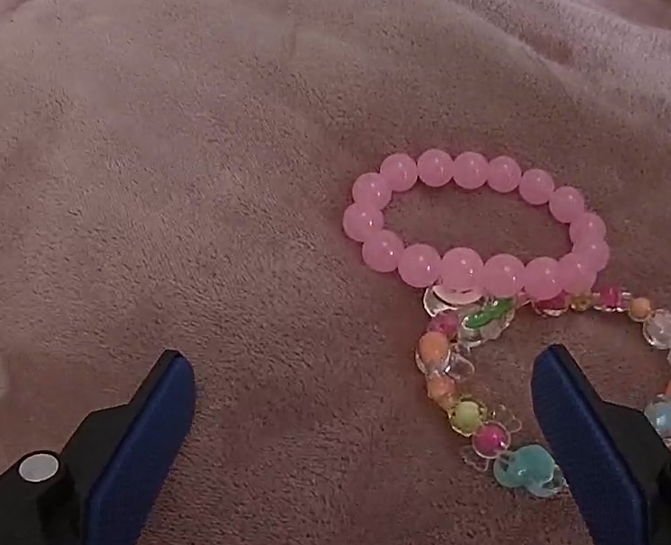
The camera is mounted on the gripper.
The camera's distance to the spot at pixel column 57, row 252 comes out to 151 mm.
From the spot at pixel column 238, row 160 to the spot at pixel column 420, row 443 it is 103 mm.
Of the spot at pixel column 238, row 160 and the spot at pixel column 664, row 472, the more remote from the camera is the spot at pixel column 238, row 160.
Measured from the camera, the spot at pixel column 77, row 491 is 74 mm away.
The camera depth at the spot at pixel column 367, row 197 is 170 mm.
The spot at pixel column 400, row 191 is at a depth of 175 mm.
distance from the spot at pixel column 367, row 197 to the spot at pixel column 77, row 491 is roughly 122 mm
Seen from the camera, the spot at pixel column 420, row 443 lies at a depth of 127 mm.
